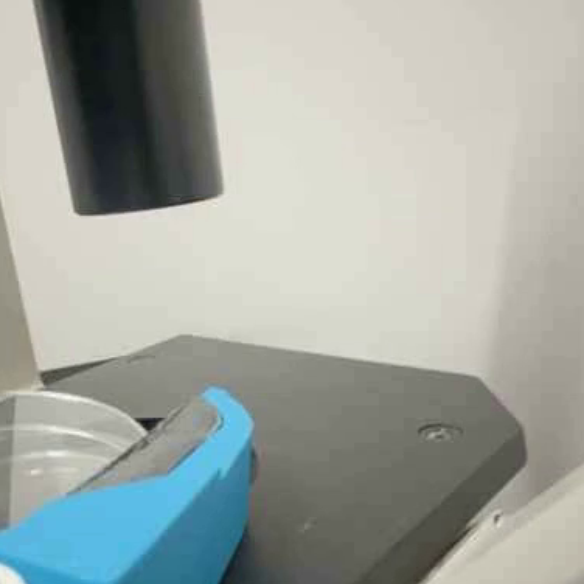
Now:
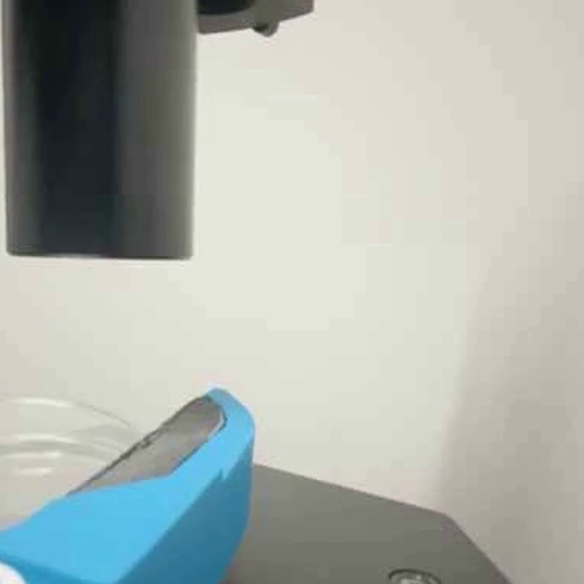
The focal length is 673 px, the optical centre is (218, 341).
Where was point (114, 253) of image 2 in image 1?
moved
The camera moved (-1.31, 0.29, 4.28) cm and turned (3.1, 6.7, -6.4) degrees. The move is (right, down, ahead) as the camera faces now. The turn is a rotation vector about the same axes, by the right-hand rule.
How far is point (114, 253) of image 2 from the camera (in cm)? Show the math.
Same point in image 1: it moved, so can't triangulate
Estimated depth ≈ 12.8 cm
